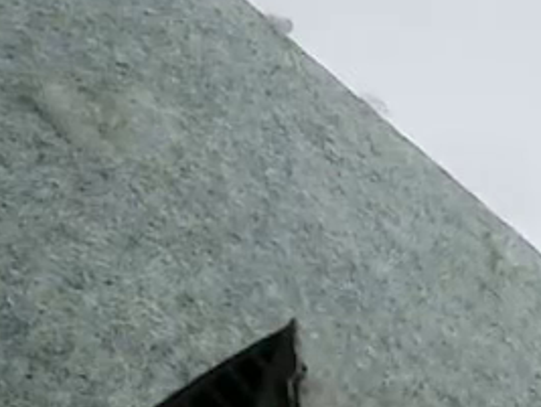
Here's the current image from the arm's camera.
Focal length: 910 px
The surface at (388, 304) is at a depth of 35.3 cm.
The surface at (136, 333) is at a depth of 26.5 cm.
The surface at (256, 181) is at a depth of 35.0 cm.
